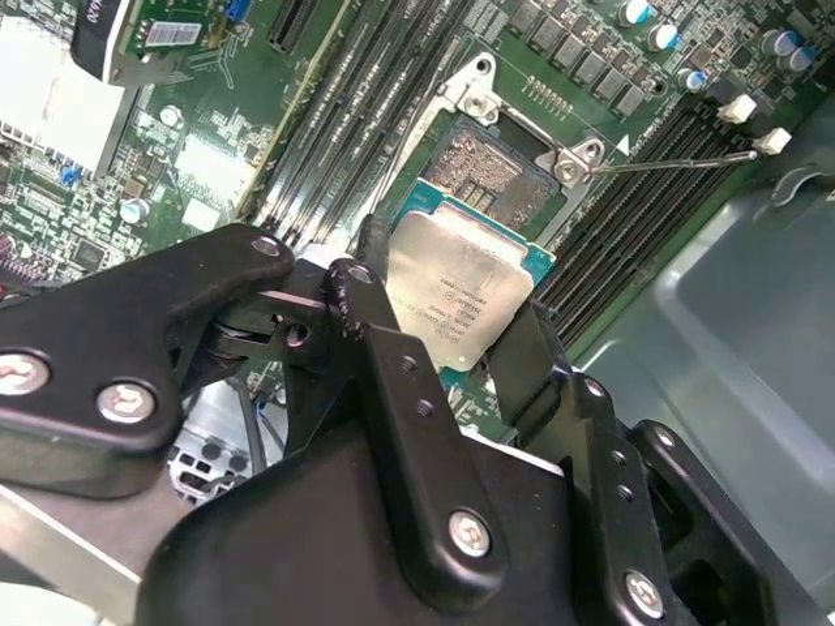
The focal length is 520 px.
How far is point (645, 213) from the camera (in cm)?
22.4
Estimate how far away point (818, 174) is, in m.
0.190
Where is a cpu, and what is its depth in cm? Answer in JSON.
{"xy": [463, 279], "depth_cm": 14.3}
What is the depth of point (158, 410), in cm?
6.1
